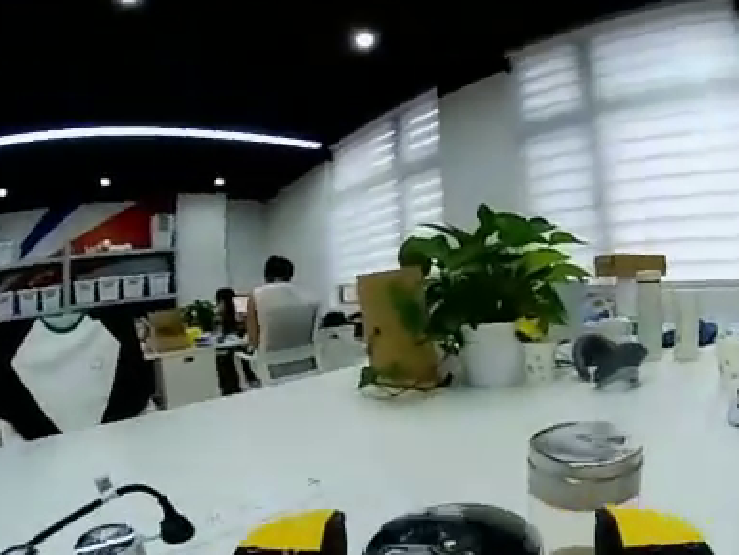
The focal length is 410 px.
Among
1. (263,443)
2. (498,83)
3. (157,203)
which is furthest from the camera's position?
(157,203)

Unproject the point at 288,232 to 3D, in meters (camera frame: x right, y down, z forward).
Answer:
(-1.092, -0.604, 5.264)

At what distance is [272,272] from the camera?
279.9cm

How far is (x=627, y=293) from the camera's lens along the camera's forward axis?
56.90 inches

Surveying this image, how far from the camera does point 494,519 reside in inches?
4.06

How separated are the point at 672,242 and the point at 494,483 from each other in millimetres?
2089

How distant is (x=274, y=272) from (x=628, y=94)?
8.467 ft

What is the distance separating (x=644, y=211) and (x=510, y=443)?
6.722 ft

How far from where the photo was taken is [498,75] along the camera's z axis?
2660mm

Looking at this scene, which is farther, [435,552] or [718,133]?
[718,133]

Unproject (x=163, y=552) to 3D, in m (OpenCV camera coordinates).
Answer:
(-0.205, 0.224, 0.264)

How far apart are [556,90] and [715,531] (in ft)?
9.017

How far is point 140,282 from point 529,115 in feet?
14.179

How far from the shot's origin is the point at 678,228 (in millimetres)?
1704

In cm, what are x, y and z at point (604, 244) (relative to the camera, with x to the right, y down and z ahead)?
(135.3, -23.4, 207.2)

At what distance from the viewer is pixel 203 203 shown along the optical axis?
4997 mm

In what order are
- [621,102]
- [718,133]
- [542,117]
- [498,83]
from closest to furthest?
[718,133] → [621,102] → [542,117] → [498,83]

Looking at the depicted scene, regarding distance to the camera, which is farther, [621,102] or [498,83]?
[498,83]

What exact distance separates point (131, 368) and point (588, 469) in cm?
105.0

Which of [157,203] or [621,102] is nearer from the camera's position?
[621,102]

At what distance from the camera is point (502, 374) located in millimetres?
725

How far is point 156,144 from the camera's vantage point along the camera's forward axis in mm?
4007

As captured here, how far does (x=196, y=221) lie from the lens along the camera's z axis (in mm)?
4902
